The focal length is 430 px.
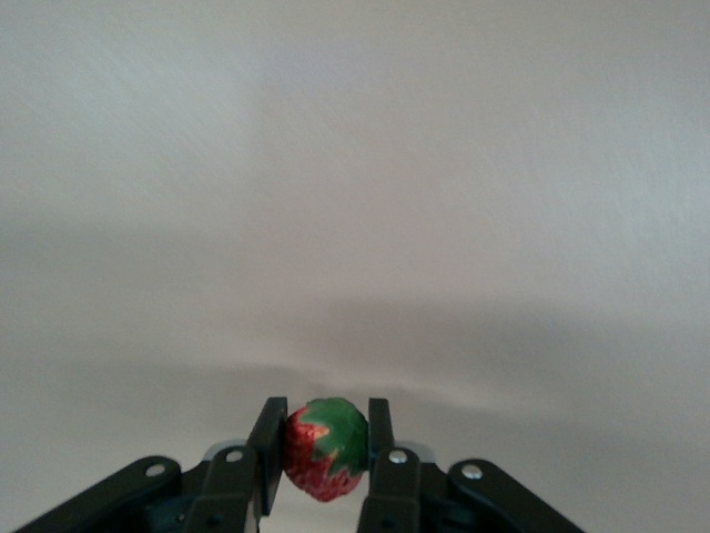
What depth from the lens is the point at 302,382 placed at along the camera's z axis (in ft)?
0.64

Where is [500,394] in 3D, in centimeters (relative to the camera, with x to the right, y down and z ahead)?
(6.6, 5.9, 19.8)

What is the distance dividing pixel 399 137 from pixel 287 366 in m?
0.11

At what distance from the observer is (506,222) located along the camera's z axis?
0.614 ft

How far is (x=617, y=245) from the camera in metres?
0.19

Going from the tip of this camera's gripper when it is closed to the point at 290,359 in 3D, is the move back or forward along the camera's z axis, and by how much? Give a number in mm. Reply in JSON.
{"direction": "forward", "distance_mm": 30}

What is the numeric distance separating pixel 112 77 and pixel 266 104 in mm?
64

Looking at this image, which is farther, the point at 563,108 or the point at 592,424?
the point at 592,424

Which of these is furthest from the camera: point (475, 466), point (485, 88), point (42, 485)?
point (42, 485)

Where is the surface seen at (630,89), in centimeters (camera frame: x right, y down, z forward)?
(11.6, -7.6, 18.0)

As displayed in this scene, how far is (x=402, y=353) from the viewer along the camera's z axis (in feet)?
0.64

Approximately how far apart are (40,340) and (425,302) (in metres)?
0.17

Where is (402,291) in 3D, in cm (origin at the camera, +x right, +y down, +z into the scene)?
(2.0, 1.0, 19.1)

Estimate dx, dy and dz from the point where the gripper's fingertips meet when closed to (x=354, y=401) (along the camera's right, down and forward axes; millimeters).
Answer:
(9, 1, 34)

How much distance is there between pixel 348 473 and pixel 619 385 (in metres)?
0.14

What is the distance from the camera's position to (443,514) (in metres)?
0.10

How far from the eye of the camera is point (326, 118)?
18.0 cm

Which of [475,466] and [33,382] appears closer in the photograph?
[475,466]

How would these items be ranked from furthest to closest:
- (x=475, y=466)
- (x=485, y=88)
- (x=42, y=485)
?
(x=42, y=485) → (x=485, y=88) → (x=475, y=466)

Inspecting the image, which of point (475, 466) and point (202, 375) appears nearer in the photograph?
point (475, 466)

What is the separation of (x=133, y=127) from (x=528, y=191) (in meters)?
0.17

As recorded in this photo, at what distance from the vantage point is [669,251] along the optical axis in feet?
0.62

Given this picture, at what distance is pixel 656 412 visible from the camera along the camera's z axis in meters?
0.20

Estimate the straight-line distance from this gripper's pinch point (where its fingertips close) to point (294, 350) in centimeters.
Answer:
4.1

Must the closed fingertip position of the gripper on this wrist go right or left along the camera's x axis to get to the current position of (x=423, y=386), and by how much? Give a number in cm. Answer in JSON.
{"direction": "right", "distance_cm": 4.1}

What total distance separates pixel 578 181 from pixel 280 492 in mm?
198

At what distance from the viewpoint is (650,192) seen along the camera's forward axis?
186 millimetres
